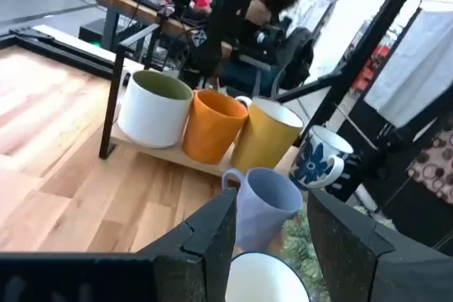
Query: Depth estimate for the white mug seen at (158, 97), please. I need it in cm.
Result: 37.1 cm.
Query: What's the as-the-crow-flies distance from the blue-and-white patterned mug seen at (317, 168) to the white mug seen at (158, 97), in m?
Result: 0.285 m.
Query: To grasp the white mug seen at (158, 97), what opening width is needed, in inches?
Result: 3.6 in.
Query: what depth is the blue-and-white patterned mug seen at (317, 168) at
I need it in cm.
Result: 47.9 cm.
